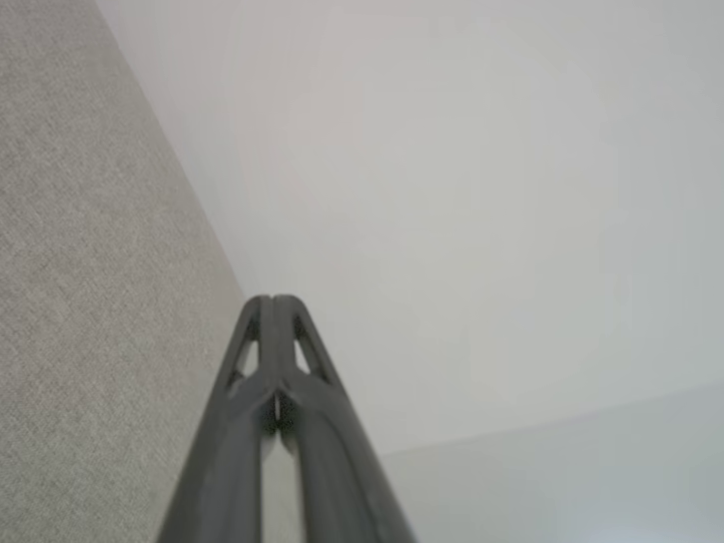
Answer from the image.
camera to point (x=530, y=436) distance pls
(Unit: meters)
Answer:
approximately 0.837 meters
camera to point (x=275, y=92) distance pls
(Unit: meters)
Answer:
approximately 0.547 meters
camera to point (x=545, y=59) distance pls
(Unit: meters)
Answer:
approximately 0.519 meters
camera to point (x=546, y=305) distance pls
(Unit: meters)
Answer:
approximately 0.708 meters
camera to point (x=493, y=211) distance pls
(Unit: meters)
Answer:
approximately 0.631 meters
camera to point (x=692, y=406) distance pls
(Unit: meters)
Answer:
approximately 0.787 meters
